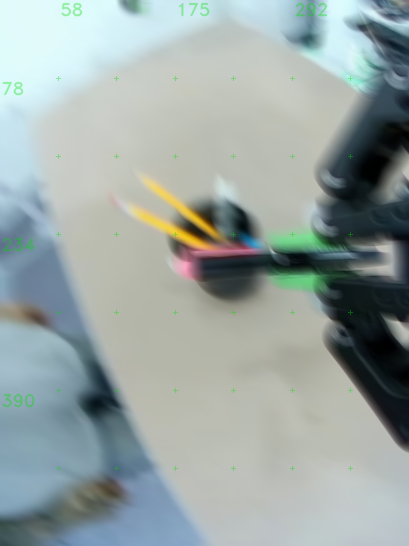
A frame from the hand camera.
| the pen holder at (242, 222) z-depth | 308 mm. |
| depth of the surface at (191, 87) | 528 mm. |
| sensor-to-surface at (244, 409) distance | 329 mm. |
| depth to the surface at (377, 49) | 597 mm. |
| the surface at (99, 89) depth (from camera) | 590 mm. |
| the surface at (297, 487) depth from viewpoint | 284 mm. |
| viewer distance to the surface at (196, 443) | 325 mm. |
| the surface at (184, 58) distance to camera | 575 mm. |
